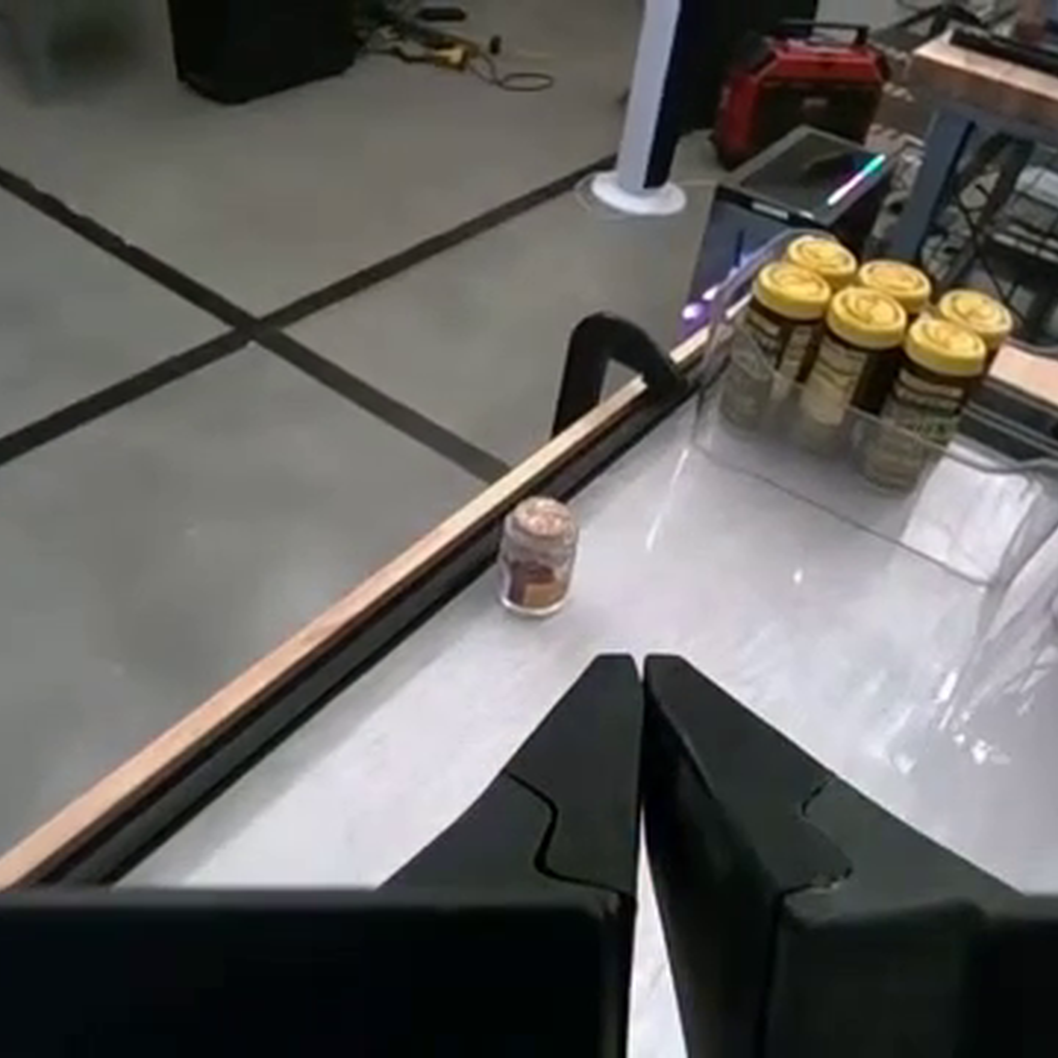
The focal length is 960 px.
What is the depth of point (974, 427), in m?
0.715
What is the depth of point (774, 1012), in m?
0.062
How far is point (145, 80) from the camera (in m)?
3.216
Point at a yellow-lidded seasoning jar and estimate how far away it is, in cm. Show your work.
Pixel: (947, 354)
Endpoints: (881, 487), (957, 327)
Size in pixels = √((957 − 881)² + (487 − 327)²) = 177 px
Physical size ≈ 11.3 cm
Distance from the camera = focal length × physical size ÷ size in pixels = 960 × 11.3 ÷ 177 = 61.3 cm
